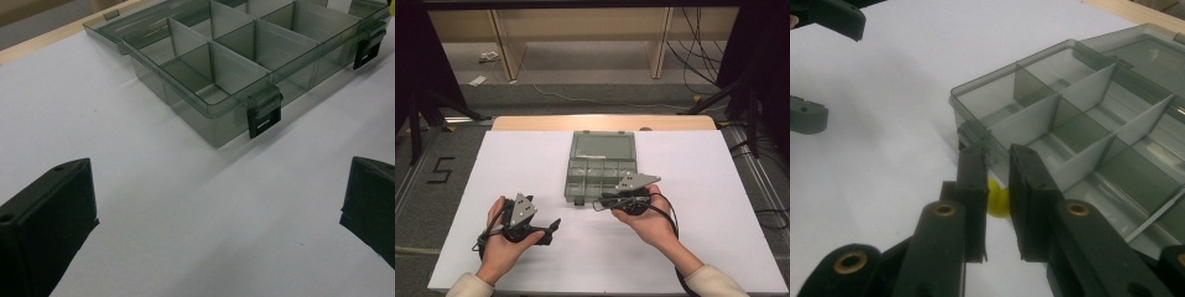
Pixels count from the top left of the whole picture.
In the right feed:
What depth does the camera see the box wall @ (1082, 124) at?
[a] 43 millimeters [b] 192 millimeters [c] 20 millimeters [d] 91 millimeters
b
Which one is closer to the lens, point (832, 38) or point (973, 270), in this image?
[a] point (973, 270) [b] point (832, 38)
a
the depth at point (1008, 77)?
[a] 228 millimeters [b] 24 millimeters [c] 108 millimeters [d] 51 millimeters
a
